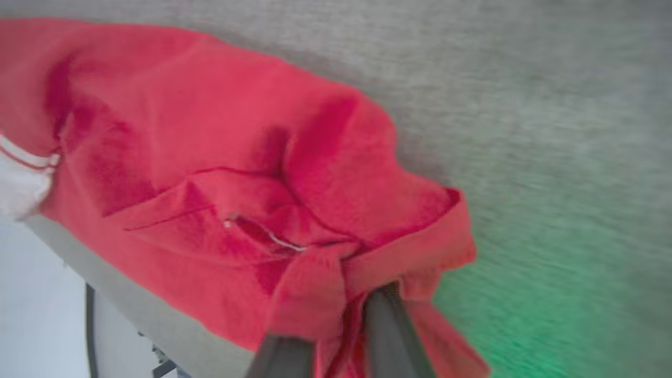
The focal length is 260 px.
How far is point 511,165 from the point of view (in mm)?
65

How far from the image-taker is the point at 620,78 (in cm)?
5.2

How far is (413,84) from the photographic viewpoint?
0.246 feet

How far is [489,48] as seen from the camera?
62 mm

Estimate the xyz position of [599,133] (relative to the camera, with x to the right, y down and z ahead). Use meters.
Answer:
(0.059, -0.013, 0.055)

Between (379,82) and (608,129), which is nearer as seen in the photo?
(608,129)

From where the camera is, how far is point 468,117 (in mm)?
69

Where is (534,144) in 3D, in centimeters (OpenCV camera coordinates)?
(4.8, -1.1, 6.1)

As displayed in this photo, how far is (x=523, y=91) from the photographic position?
0.060 meters

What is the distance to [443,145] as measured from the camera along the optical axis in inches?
2.91

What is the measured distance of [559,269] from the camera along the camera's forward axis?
0.066 meters

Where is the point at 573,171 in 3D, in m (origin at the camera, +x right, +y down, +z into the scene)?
(0.056, -0.004, 0.058)

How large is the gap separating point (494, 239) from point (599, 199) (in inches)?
0.99

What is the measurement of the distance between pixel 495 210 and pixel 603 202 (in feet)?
0.073

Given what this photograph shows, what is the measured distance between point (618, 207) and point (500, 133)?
3.0cm

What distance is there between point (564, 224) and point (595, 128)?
0.023 metres

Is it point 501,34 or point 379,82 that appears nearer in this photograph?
point 501,34

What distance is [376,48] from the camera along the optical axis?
0.078 m

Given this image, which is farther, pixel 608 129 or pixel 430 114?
pixel 430 114

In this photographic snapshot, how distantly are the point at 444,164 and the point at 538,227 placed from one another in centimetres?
2.9
